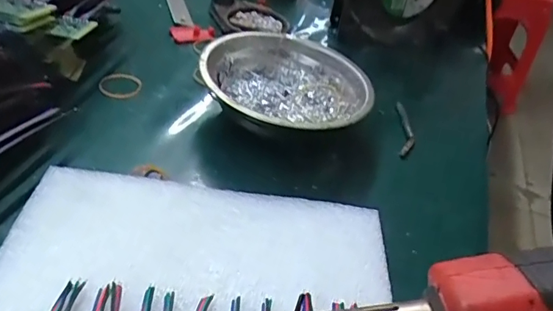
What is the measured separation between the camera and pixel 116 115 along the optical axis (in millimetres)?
368

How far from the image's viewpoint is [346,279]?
0.873ft

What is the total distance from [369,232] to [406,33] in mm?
313

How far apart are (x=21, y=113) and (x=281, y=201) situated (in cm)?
18.2

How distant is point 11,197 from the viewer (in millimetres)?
293

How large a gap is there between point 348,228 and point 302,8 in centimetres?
44.8

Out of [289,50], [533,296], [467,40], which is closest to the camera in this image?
[533,296]

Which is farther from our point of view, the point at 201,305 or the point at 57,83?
the point at 57,83

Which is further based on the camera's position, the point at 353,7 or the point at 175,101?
the point at 353,7

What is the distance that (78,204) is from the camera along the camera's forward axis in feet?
0.904

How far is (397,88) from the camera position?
0.580 m

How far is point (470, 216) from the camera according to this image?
0.334m

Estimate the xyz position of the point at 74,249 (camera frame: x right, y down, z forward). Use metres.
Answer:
(-0.105, 0.049, 0.254)

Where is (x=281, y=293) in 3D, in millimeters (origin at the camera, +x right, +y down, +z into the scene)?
(2, 71, 253)

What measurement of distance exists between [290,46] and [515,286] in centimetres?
32.2

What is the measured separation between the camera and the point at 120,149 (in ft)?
1.131

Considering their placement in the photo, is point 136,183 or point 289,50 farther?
point 289,50

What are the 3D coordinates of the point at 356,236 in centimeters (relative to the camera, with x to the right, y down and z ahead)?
(4.8, 4.8, 29.0)

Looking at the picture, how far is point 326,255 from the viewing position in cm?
27.7

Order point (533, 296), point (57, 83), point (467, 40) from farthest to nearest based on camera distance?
point (467, 40)
point (57, 83)
point (533, 296)

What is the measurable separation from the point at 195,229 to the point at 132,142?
4.20 inches

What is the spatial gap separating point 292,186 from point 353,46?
0.249 metres

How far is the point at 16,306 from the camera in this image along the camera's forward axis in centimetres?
22.8
